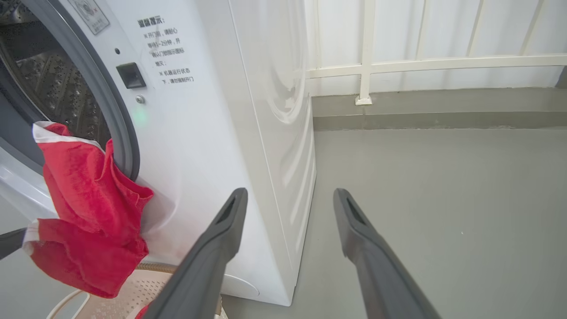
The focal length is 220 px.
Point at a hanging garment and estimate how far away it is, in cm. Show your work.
Pixel: (89, 200)
Endpoints: (82, 290), (95, 141)
Apparent size = √((95 − 82)² + (290 − 141)²) = 150 px
Physical size ≈ 20.8 cm
Distance = focal length × physical size ÷ apparent size = 220 × 20.8 ÷ 150 = 30.5 cm
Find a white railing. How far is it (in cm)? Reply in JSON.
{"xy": [367, 66], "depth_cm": 96.7}
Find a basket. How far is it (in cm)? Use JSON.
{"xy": [133, 292], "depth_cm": 46.8}
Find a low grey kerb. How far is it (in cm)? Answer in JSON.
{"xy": [443, 115], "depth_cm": 90.4}
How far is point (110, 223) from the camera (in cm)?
30.8
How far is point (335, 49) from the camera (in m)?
1.031
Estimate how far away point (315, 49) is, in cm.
103.7
